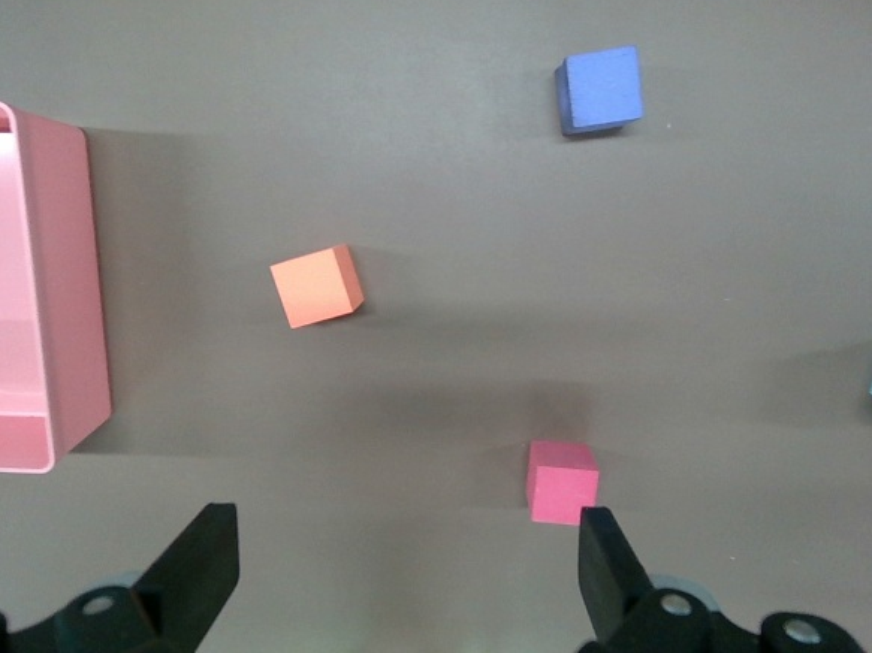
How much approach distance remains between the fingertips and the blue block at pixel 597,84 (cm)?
About 33.4 cm.
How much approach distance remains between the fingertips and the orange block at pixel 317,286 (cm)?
About 35.9 cm.
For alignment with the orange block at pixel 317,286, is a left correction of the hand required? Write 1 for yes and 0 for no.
1
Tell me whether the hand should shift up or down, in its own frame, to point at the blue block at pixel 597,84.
Go up.
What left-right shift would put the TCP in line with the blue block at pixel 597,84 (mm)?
About 134 mm right.
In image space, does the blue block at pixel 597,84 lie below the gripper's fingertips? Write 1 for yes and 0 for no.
0.
